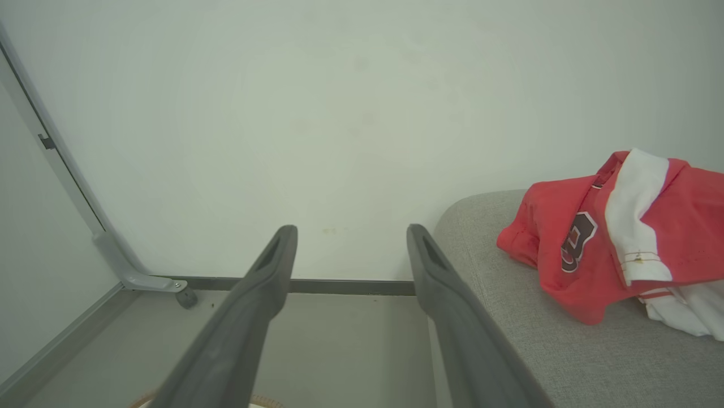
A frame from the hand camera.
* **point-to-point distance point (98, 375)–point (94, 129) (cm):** 55.9
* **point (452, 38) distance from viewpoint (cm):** 42.4
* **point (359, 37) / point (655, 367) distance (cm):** 51.9
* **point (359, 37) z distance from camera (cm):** 44.1
